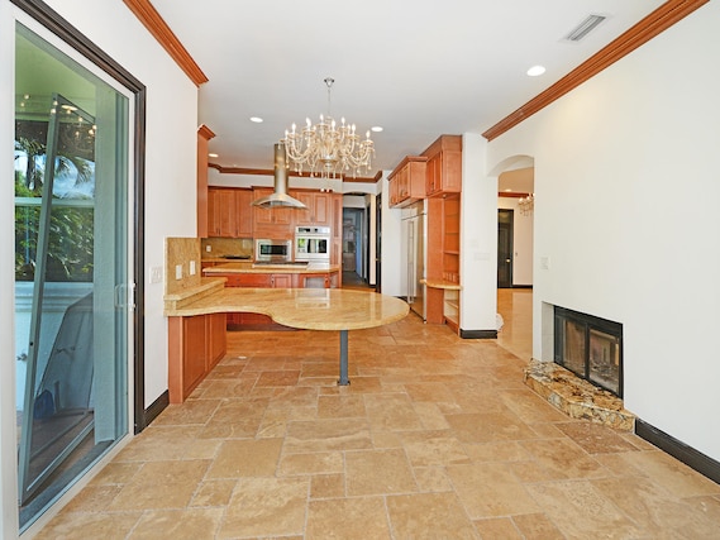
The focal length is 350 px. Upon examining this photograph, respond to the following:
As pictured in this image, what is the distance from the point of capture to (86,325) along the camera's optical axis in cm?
207

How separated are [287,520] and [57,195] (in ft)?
6.41

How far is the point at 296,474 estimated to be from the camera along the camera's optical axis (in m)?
1.93

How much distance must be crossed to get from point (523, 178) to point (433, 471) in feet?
24.8

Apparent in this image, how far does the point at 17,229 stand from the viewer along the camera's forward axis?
5.22 feet

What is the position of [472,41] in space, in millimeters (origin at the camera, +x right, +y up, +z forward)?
(852, 1721, 2593)

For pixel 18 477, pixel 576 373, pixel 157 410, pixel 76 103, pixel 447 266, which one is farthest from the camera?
pixel 447 266

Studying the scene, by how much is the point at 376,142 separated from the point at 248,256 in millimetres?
4085

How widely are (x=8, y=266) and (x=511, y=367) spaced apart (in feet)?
12.7

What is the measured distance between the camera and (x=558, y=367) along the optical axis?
3.28m

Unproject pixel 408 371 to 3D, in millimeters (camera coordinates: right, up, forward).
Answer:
(501, -1035, 3562)

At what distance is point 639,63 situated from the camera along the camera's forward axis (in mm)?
2362

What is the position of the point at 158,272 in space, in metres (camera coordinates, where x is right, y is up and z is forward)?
(-1.46, -0.02, 2.64)

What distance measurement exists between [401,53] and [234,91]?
1.86 meters

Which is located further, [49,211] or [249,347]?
[249,347]

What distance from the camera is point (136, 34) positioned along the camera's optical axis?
90.9 inches

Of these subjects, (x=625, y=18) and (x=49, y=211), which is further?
(x=625, y=18)

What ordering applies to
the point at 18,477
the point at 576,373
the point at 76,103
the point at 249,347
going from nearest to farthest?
the point at 18,477 → the point at 76,103 → the point at 576,373 → the point at 249,347

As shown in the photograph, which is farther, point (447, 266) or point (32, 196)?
point (447, 266)

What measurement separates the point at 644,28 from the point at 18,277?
12.5ft

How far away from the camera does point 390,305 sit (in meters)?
3.01

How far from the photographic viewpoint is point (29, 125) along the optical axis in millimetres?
1652

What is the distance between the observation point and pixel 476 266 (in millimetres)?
4768
